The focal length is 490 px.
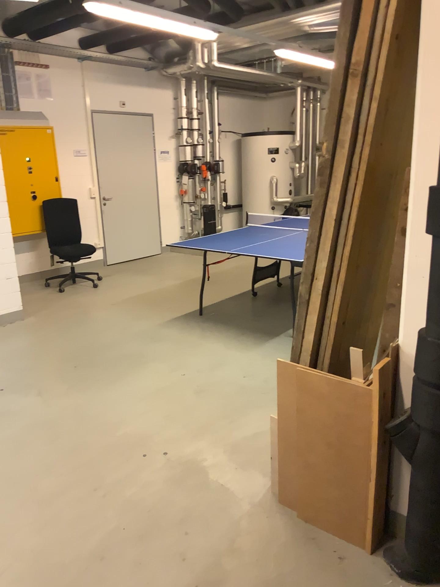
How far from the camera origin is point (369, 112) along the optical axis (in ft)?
5.67

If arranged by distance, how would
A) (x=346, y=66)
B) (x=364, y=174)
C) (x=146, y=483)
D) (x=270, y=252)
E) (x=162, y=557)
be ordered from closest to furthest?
(x=346, y=66)
(x=364, y=174)
(x=162, y=557)
(x=146, y=483)
(x=270, y=252)

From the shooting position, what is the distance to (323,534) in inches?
79.5

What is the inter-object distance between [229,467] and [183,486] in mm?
260

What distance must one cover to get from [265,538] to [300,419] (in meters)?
0.50

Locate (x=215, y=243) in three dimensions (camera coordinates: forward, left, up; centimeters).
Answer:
(471, 4, 43)

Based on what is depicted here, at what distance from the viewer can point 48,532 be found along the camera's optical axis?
82.0 inches

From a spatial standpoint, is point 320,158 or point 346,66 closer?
point 346,66

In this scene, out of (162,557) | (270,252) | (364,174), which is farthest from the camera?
(270,252)

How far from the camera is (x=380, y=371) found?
1.84m

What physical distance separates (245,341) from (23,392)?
1797 millimetres

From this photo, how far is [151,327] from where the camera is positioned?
4566 millimetres

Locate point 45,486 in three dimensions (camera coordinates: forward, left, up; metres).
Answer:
(2.38, 0.85, -0.97)

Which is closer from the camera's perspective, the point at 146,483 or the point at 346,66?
the point at 346,66

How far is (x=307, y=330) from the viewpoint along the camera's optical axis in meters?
2.06

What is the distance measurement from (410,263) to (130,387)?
217 cm

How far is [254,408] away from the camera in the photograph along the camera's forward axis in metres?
3.06

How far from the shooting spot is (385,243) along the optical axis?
1.99 meters

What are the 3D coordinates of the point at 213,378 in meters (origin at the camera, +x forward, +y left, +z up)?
(3.49, 0.04, -0.66)

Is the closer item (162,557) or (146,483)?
(162,557)

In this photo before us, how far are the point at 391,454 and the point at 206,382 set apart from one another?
67.1 inches

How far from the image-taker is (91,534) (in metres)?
2.06

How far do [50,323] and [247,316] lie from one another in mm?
1925
